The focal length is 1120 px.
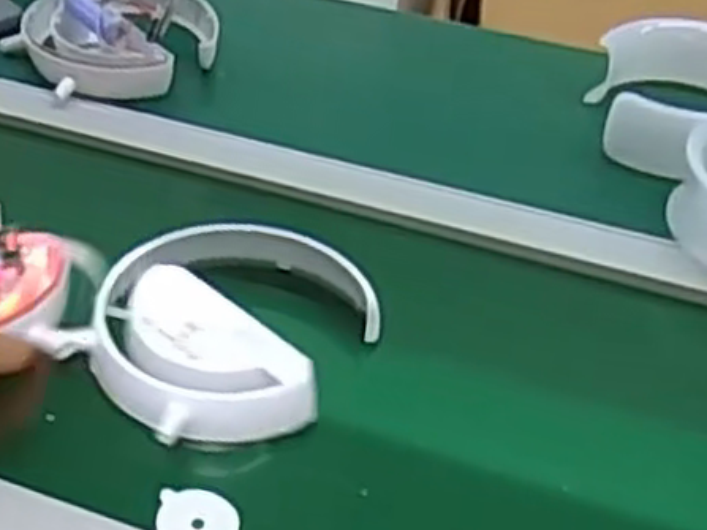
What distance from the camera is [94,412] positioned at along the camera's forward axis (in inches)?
23.04

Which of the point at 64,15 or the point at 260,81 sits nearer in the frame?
the point at 64,15

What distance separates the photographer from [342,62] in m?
1.067

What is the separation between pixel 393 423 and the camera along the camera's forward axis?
61.6 centimetres

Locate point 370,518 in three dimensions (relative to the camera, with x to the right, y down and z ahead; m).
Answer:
(0.009, 0.126, 0.555)

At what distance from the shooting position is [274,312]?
0.677 meters

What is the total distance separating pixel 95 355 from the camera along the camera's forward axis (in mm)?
598

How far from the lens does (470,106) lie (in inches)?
41.10

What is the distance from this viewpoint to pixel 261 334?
602 millimetres

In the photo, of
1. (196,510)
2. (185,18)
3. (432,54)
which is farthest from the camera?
(432,54)

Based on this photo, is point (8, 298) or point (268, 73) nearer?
point (8, 298)

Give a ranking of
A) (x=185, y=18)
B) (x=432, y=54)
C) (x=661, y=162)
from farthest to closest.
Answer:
(x=432, y=54)
(x=185, y=18)
(x=661, y=162)

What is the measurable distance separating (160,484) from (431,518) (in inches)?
5.35

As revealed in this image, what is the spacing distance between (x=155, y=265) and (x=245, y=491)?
0.151 metres

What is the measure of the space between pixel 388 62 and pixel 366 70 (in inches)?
0.86

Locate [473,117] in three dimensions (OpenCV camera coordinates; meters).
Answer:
(0.108, -0.133, 1.045)

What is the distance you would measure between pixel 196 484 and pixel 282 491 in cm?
4.4

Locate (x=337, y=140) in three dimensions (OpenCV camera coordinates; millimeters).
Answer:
(-16, -120, 1090)

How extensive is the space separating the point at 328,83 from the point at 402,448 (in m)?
0.551

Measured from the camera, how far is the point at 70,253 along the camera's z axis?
62.5 centimetres

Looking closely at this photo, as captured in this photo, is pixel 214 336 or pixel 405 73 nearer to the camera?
pixel 214 336

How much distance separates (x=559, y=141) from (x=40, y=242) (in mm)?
525

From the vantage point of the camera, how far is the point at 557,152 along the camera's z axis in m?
1.009
